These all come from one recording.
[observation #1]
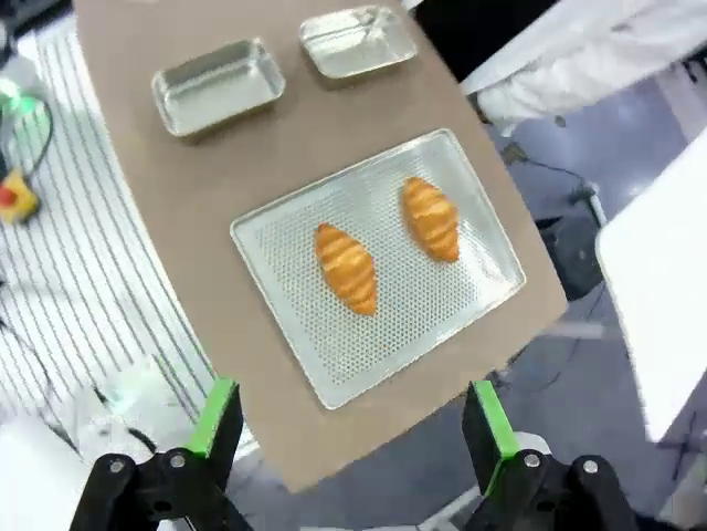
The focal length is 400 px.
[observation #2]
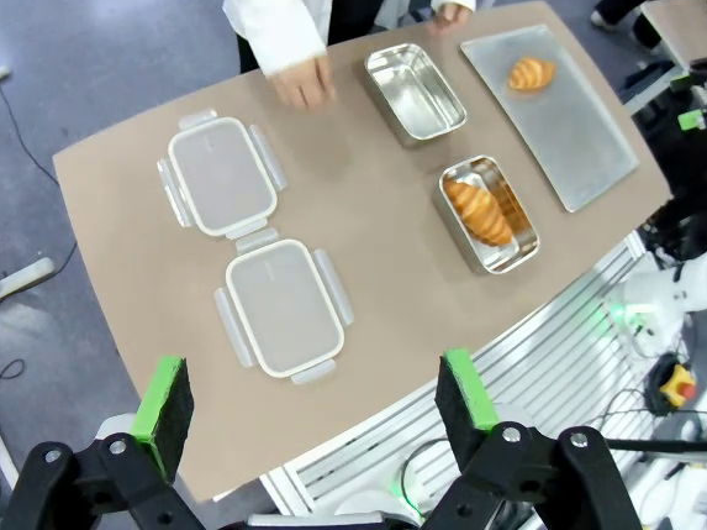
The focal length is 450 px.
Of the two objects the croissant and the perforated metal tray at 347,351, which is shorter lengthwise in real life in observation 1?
croissant
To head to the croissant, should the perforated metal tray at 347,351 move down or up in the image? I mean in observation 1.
up
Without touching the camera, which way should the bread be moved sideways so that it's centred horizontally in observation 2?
left
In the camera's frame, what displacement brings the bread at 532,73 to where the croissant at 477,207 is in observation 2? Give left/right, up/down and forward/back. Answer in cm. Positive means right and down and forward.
[-18.4, +29.1, -11.3]
